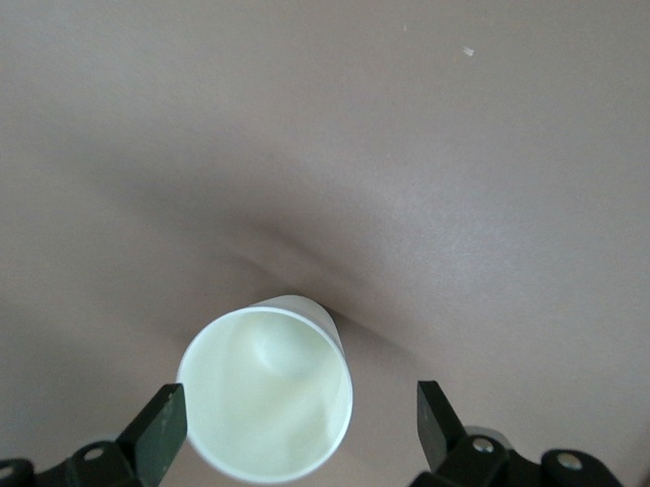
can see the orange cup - No
cup pixel - column 269, row 401
